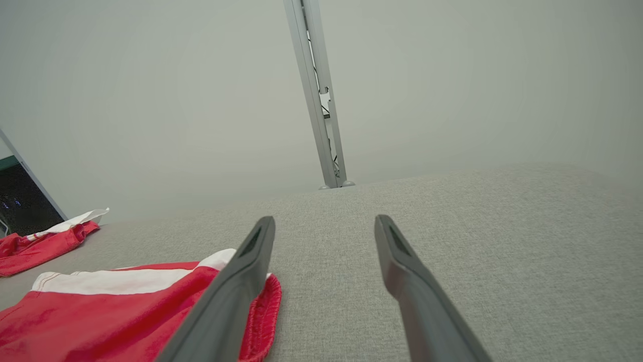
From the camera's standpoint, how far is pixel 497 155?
0.650 m

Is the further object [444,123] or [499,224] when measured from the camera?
[444,123]

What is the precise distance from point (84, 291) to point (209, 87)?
1.766 ft

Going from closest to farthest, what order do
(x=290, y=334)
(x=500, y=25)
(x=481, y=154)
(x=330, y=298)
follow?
(x=290, y=334) < (x=330, y=298) < (x=500, y=25) < (x=481, y=154)

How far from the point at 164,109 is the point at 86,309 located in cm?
59.3

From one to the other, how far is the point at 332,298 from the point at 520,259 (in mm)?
172

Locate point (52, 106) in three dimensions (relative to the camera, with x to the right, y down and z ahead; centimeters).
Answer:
(-78.6, -27.8, 68.5)

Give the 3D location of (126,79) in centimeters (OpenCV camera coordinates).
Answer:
(-51.4, -32.3, 63.7)

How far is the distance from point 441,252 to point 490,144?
0.548m

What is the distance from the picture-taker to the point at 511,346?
159 mm

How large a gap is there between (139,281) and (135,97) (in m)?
0.623

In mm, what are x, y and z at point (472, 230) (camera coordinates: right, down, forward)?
(161, 31, 262)

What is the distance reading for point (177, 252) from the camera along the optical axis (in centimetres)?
33.1

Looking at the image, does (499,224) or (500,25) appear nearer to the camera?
(499,224)

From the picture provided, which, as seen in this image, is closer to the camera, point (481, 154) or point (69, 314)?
point (69, 314)

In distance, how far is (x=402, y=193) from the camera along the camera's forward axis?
1.200ft

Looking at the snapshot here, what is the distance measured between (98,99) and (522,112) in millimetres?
1120

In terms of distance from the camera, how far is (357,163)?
711 mm

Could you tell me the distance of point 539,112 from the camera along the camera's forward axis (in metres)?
0.584

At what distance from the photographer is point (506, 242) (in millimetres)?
238

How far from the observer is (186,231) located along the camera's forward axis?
0.385 metres

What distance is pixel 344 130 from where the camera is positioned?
668 millimetres

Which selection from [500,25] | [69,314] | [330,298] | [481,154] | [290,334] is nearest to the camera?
[290,334]
